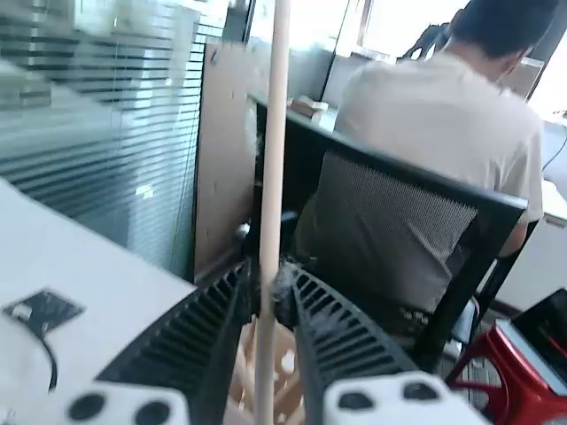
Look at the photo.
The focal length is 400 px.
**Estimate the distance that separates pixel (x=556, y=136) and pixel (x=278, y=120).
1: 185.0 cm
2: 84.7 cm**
1

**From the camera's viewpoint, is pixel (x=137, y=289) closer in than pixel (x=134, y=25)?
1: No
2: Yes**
2

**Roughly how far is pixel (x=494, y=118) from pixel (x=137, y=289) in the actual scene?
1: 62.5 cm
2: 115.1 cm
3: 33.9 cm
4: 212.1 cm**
1

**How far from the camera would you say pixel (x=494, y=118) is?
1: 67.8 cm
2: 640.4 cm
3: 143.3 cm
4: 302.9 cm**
1

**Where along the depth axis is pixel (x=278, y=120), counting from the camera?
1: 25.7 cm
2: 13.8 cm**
2

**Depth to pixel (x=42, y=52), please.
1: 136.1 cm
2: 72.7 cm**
2

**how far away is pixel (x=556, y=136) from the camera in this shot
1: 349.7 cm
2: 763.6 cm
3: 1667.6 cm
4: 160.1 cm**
4

